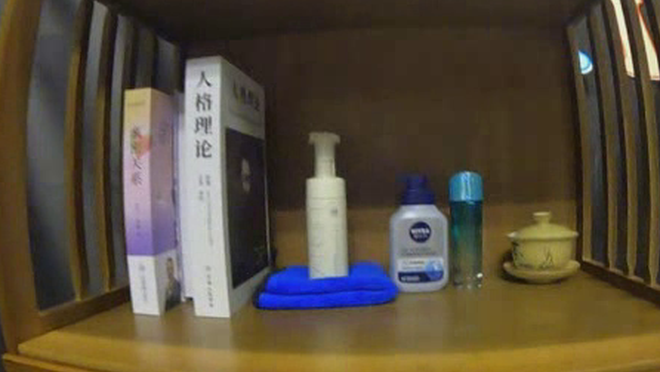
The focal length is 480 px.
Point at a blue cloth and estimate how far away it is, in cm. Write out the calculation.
Location: (364, 288)
Opposite edges: (260, 289), (393, 283)
Size in the image = sqrt((393 - 260)**2 + (289 - 283)**2) = 133 px
True size ~ 12.8 cm
Depth = focal length * true size / size in the image = 480 * 12.8 / 133 = 46.2 cm
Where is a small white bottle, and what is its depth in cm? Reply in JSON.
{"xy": [324, 184], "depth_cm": 51.4}
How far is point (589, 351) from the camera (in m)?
0.29
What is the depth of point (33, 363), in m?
0.28
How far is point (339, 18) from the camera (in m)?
0.56
